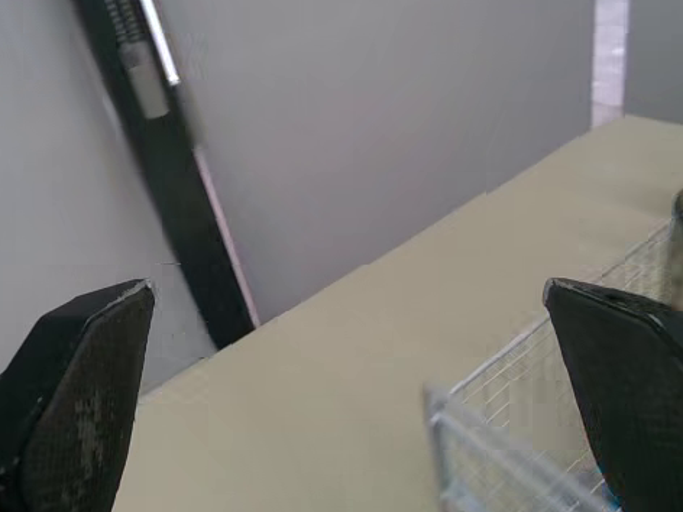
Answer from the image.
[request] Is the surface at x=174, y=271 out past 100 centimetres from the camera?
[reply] no
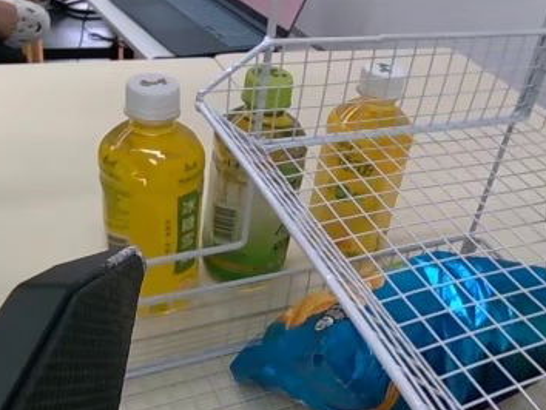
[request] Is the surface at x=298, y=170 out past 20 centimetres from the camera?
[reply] yes
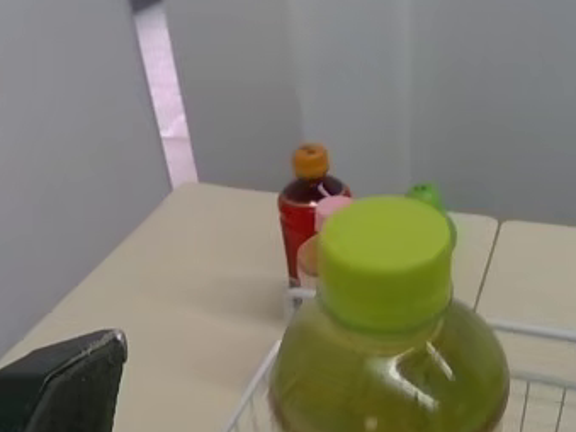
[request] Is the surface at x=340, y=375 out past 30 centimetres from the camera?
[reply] no
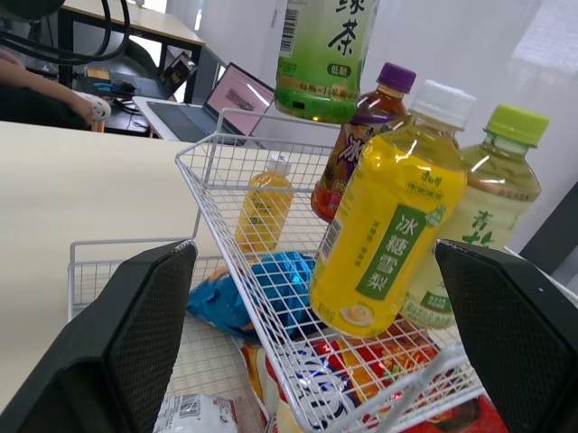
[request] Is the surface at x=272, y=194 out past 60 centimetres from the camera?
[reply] no
